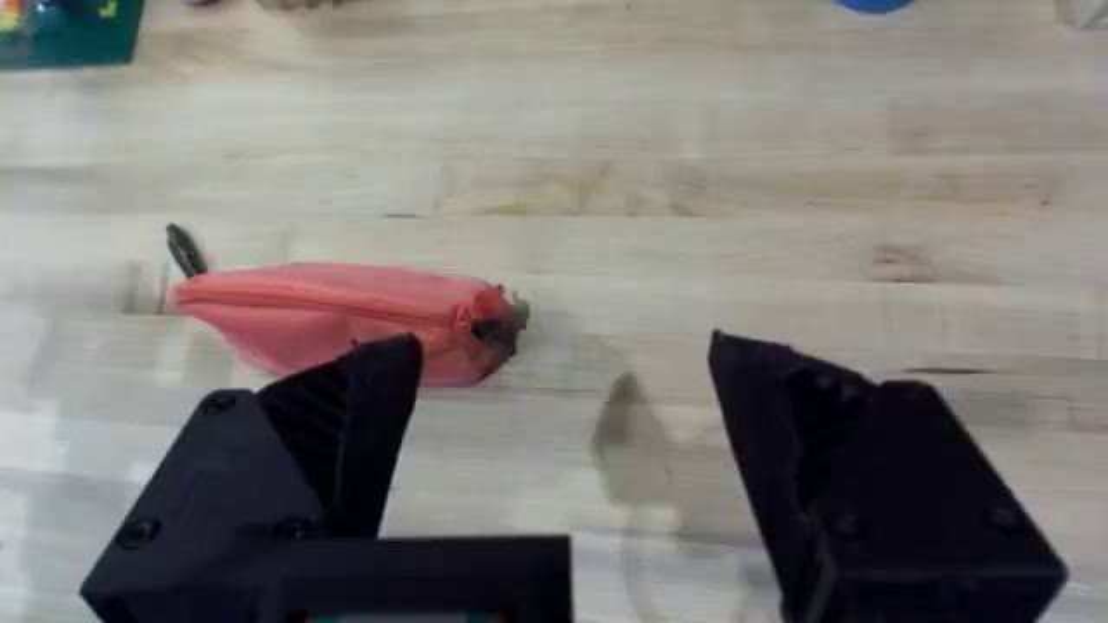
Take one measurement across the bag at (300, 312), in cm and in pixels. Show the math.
True size: about 23.8 cm
Endpoints: (173, 290), (514, 349)
Size in the image = sqrt((514 - 173)^2 + (349 - 290)^2) = 346 px
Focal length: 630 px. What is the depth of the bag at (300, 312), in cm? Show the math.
Distance = focal length * true size / size in the image = 630 * 23.8 / 346 = 43.3 cm
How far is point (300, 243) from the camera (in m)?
0.525
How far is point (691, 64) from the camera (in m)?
0.485
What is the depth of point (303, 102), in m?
0.553
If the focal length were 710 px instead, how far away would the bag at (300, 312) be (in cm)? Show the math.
Distance = focal length * true size / size in the image = 710 * 23.8 / 346 = 48.8 cm
